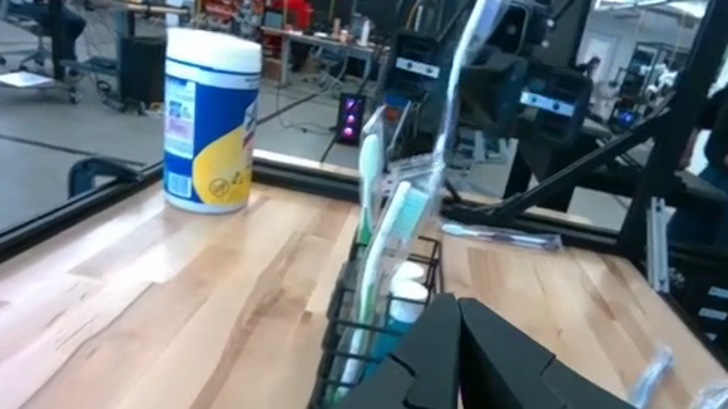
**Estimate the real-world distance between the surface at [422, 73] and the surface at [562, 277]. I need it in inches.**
16.0

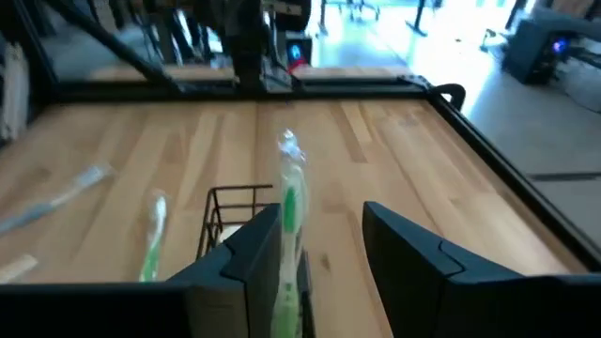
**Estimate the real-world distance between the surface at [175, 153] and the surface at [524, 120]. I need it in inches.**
100.4

